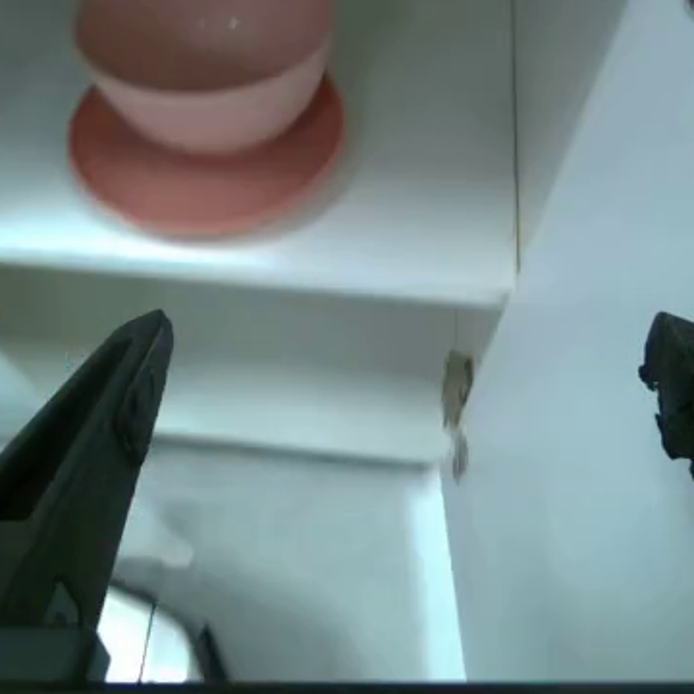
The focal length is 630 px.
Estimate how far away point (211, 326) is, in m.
0.618
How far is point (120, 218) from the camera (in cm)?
34.8
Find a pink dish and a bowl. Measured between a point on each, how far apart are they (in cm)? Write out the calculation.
Pink dish: pixel (184, 193), depth ≈ 34.9 cm
Bowl: pixel (209, 66), depth ≈ 38.7 cm
Gap across the image ≈ 8.9 cm
Depth gap = 38.7 - 34.9 = 3.8 cm
Total distance = √(gap across the image² + depth gap²) = √(8.9² + 3.8²) = 9.7 cm
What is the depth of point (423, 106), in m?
0.378
